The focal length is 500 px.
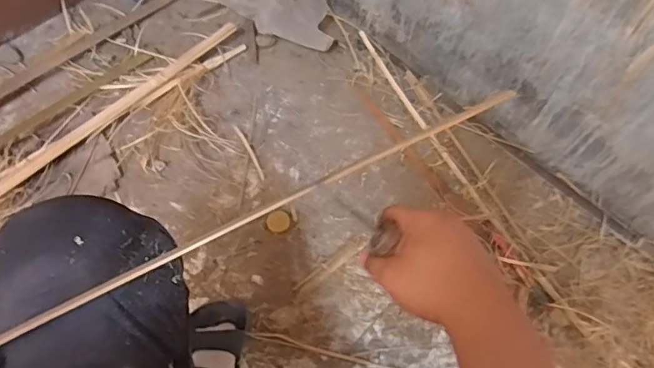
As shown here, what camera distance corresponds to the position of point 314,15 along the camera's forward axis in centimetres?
100.7

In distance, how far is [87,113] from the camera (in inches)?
36.88

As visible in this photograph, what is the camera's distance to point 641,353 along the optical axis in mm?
740

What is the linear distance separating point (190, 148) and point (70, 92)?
26.4cm

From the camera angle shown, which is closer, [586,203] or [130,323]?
[130,323]

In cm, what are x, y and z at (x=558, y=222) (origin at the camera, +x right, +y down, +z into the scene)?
(40.5, 6.7, 87.9)

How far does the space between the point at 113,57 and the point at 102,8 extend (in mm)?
133

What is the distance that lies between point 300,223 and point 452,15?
443 millimetres

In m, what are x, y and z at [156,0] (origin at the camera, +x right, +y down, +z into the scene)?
(-0.358, -0.385, 1.056)

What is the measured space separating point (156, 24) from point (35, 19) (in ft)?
0.792

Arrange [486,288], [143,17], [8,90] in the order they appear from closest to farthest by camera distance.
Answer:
1. [486,288]
2. [8,90]
3. [143,17]

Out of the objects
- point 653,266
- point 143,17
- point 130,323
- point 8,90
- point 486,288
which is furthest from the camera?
point 143,17

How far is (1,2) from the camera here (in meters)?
0.959

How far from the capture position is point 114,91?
96.1 cm

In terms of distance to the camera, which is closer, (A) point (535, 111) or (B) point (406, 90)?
(A) point (535, 111)

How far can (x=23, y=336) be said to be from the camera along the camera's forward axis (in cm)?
36.6

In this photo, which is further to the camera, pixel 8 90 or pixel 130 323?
pixel 8 90

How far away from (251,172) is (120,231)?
1.556 feet

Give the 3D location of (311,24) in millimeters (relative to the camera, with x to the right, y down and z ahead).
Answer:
(-30, -316, 998)

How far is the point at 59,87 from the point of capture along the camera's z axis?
96.7 cm

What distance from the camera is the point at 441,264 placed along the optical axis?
1.240 feet

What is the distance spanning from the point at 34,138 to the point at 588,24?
0.926 m

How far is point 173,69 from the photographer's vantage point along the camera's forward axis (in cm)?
96.2
